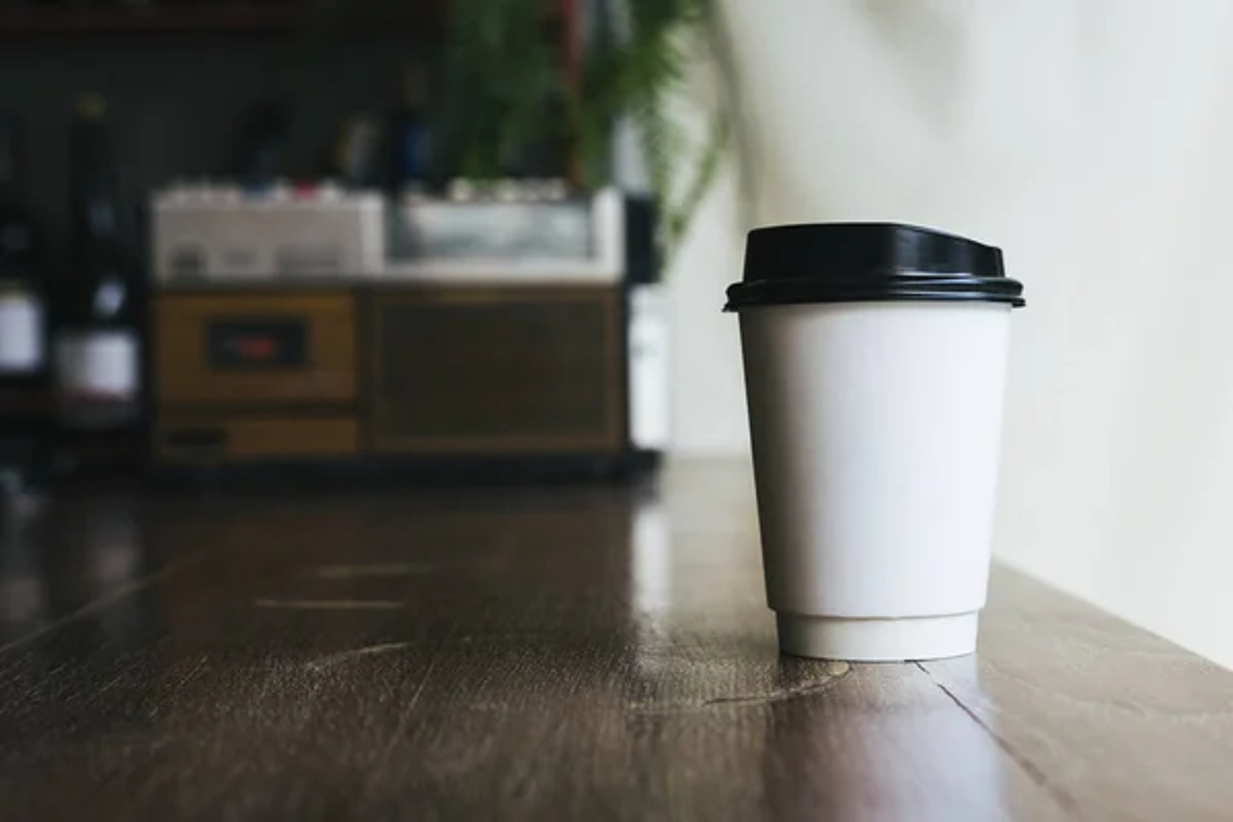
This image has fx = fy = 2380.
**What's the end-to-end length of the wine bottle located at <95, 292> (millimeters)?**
267 millimeters.

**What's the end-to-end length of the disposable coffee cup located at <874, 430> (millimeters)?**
137 millimeters.

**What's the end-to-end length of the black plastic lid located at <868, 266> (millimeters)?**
86 millimeters.

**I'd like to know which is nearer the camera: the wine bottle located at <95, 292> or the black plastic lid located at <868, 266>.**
The black plastic lid.

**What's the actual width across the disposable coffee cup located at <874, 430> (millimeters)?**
77 millimeters.

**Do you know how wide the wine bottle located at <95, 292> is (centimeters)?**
6.2 centimeters.

